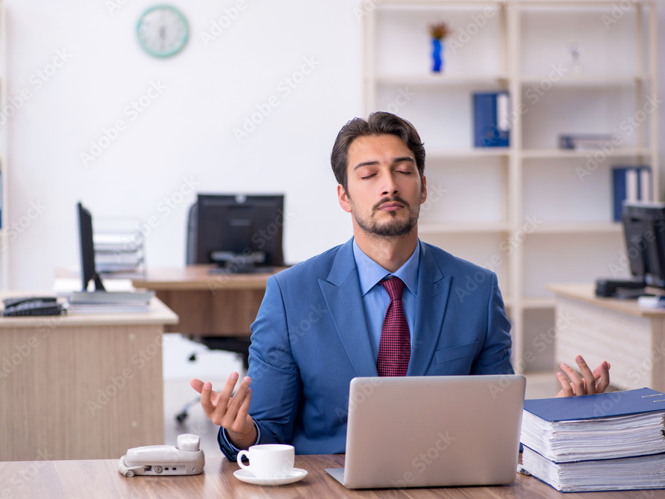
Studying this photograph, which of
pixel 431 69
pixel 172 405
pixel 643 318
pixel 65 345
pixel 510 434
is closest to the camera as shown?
pixel 510 434

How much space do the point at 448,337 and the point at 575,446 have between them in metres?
0.41

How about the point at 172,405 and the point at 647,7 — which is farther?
the point at 647,7

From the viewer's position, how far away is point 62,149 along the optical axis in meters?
5.05

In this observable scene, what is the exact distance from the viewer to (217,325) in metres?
4.11

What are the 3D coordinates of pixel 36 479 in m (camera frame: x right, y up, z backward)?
(-0.51, -0.39, -1.32)

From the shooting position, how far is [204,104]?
5213 mm

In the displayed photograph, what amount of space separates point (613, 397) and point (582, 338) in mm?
2719

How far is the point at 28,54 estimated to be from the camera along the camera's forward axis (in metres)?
4.96

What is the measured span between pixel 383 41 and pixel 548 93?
1.21 metres

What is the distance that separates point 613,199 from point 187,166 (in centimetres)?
298

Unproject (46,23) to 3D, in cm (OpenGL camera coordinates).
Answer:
(-185, 146, -497)

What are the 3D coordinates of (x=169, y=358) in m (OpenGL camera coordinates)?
(-1.11, -0.74, -5.25)

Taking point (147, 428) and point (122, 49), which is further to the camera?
point (122, 49)

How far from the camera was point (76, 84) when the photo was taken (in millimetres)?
5047

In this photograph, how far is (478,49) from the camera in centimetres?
539

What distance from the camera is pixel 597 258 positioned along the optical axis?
5603mm

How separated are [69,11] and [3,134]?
3.07 ft

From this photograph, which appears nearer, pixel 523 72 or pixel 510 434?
pixel 510 434

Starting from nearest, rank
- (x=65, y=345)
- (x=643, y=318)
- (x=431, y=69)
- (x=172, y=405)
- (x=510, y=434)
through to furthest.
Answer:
(x=510, y=434)
(x=65, y=345)
(x=643, y=318)
(x=172, y=405)
(x=431, y=69)

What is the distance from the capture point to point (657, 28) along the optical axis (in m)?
5.54

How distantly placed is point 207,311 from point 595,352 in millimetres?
1993

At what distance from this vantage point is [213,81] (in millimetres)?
5214
